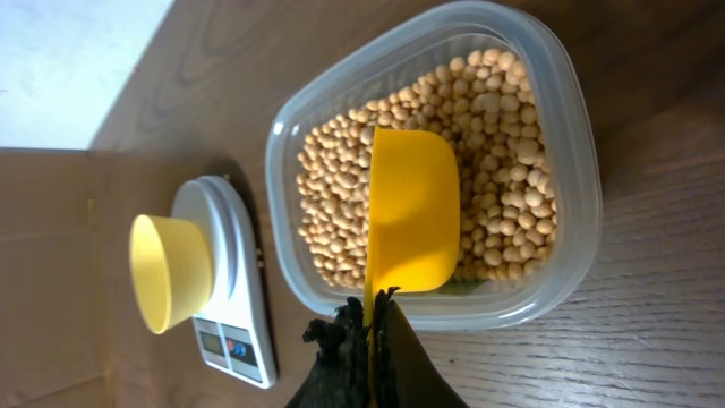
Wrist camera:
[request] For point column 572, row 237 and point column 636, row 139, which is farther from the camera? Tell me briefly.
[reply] point column 636, row 139
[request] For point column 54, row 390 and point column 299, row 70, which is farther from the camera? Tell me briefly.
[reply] point column 54, row 390
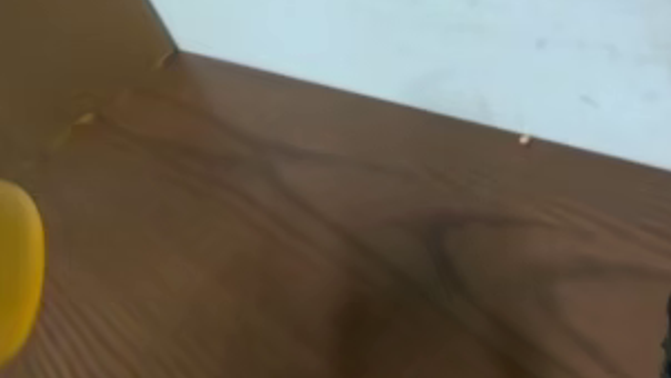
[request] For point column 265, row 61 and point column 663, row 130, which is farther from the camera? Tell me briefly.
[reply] point column 265, row 61
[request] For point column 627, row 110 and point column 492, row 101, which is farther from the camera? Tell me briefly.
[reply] point column 492, row 101
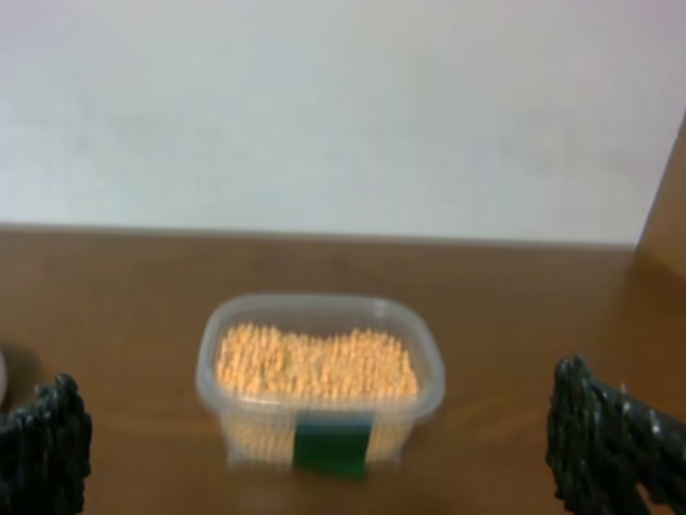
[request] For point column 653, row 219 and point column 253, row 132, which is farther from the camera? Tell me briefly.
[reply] point column 653, row 219
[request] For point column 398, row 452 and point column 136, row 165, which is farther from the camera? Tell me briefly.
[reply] point column 136, row 165
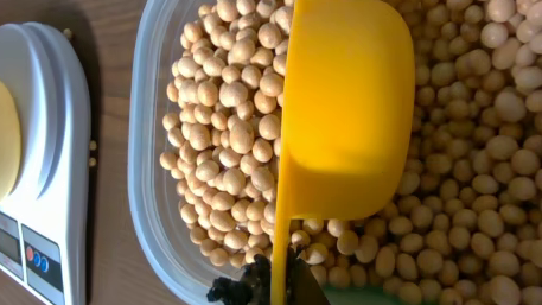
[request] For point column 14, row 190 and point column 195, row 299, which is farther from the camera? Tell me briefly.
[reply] point column 14, row 190
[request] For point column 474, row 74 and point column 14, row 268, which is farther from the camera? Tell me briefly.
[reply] point column 14, row 268
